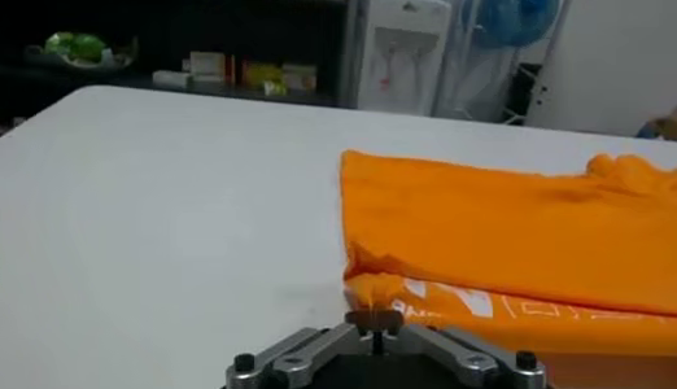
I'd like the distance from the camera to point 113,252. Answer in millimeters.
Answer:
Approximately 316 millimeters.
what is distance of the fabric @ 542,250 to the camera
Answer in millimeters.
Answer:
Approximately 363 millimeters.
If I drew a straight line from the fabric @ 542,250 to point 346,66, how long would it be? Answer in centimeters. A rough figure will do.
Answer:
Approximately 150 centimeters.
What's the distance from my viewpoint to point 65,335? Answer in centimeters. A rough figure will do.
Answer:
Approximately 25 centimeters.
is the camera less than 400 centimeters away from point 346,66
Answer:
Yes.
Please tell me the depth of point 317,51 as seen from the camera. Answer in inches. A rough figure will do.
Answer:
Approximately 74 inches.
